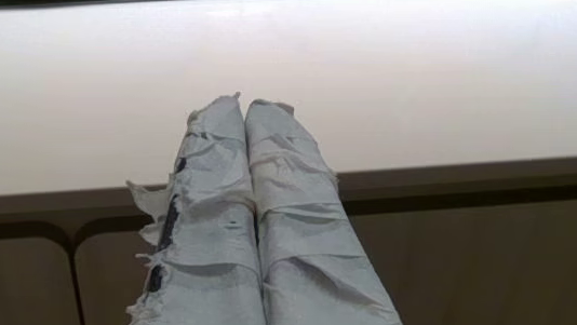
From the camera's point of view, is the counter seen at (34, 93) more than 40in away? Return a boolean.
false
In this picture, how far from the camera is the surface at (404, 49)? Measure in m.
0.608m
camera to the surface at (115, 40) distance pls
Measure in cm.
59.3cm
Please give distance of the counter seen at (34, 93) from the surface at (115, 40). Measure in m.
0.098m
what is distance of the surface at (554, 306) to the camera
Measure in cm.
59.2cm
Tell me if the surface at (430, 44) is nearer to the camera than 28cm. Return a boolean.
false
